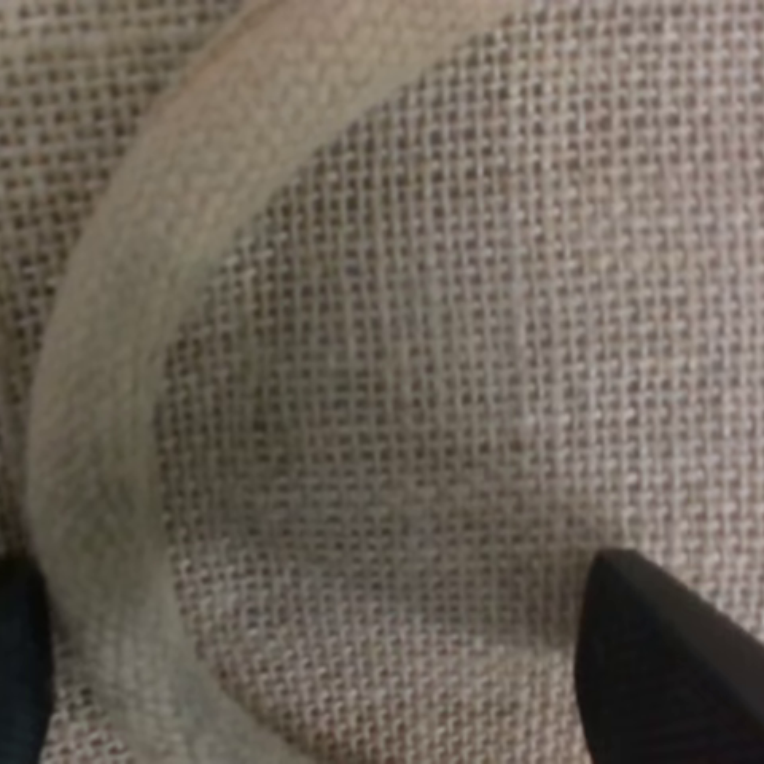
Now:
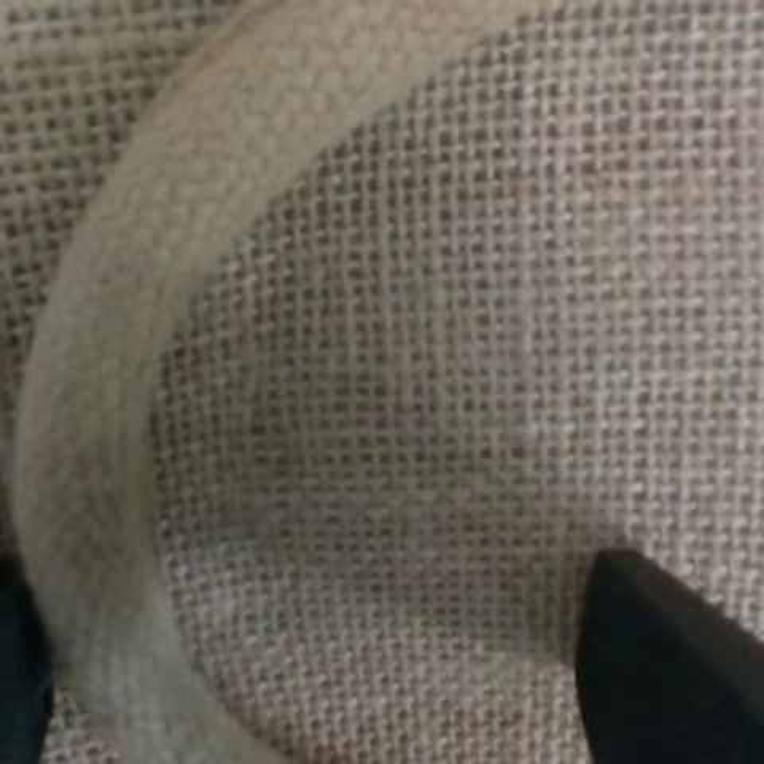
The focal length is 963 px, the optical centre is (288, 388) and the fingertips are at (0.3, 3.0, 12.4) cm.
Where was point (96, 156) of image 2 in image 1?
[101, 150]
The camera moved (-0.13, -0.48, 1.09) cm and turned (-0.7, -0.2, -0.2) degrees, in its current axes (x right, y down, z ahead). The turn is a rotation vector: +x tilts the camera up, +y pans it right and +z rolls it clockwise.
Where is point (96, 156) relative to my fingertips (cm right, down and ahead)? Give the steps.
In image 1: (101, 150)
Lens distortion: small
With the camera's turn undone = (101, 150) rotated by (0.7, 0.2, 0.2) degrees = (105, 137)
Disparity in y = 137 - 156 = -19 px
Pixels from centre = 137 - 388 = -251 px
Depth = (focal length * move down - pixels from centre * move ahead) / disparity = (963 * (-0.48) - (-251) * 1.09) / (-19) = (-462.24 - (-273.59)) / (-19) = -188.65 / (-19) = 9.9 cm
Right of the camera = (x - centre x) * depth / focal length = (96 - 288) * 9.9 / 963 = -2.0 cm
Down from the camera = (y - centre y) * depth / focal length = (156 - 388) * 9.9 / 963 = -2.4 cm
Offset = (right, down, depth) - fingertips = (-2.0, -2.4, 9.9) - (0.3, 3.0, 12.4) = (-2.3, -5.4, -2.5) cm
Between the fingers? no
